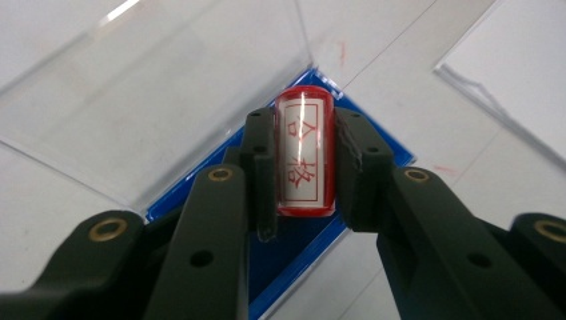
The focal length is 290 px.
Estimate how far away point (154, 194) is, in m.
0.18
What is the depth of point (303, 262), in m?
0.15
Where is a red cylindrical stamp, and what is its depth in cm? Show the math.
Pixel: (305, 103)
Opposite edges: (303, 85), (305, 216)
Apparent span = √((305 − 303)² + (216 − 85)²) = 131 px
Physical span ≈ 4.7 cm
Depth = focal length × physical span / apparent span = 290 × 4.7 / 131 = 10.4 cm
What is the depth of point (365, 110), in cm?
18.9
